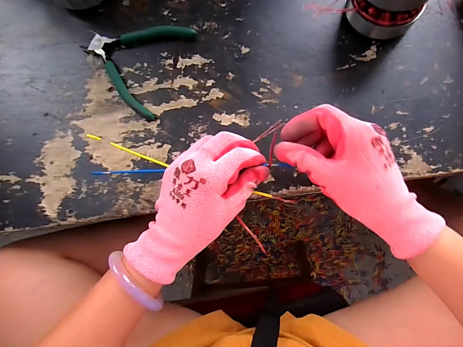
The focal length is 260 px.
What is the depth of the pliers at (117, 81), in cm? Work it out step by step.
Edge pixels: (190, 27), (145, 120)
Physical span parallel to the image plane ≈ 13.5 cm
Apparent span = √((190 - 145)² + (120 - 27)²) = 103 px
Depth = focal length · physical span / apparent span = 260 · 13.5 / 103 = 34.1 cm
